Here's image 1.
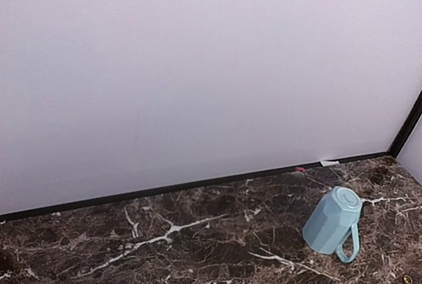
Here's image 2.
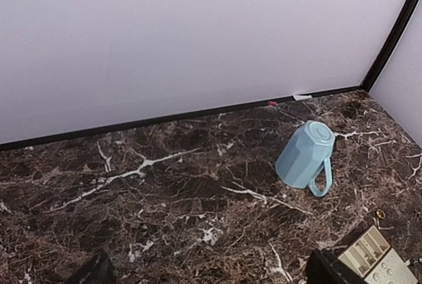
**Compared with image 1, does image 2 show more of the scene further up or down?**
down

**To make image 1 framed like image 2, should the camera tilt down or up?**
down

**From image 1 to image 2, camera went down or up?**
down

